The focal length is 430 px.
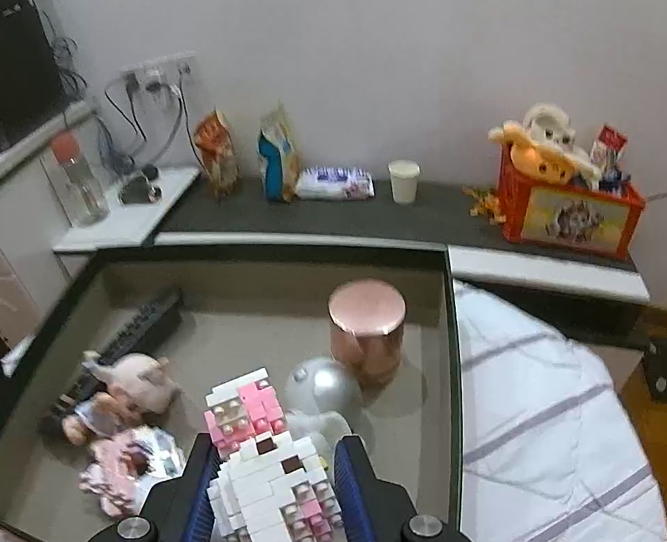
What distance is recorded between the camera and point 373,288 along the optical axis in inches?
10.28

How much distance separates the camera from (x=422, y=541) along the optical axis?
2.58 inches

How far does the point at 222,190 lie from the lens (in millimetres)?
1118

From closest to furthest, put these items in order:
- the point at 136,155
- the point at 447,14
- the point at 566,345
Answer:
the point at 566,345
the point at 447,14
the point at 136,155

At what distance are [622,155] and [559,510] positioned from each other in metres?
1.07

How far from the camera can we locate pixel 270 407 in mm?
114

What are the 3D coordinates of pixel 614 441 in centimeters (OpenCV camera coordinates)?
(18.7, 9.9, 21.8)

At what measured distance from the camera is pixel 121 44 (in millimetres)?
974

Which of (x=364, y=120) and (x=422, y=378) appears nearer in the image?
(x=422, y=378)

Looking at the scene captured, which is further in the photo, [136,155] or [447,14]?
[136,155]

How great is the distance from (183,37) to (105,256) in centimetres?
90.3

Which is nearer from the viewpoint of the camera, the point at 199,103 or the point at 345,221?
the point at 345,221

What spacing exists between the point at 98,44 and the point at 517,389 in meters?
1.29

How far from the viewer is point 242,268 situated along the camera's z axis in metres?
0.31

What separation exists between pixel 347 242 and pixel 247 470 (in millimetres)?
222

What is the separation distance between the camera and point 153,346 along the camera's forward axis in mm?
290

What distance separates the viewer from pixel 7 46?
2.489 feet

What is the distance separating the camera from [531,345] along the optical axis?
0.931 feet

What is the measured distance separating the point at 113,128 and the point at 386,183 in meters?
0.82

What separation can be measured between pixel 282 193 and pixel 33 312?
730 mm

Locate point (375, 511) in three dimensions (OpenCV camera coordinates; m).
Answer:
(0.010, 0.048, 0.076)

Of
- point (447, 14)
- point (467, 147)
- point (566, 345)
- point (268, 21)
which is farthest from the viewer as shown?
point (467, 147)

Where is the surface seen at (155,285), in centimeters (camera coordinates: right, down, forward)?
(-14.6, 1.0, 33.3)
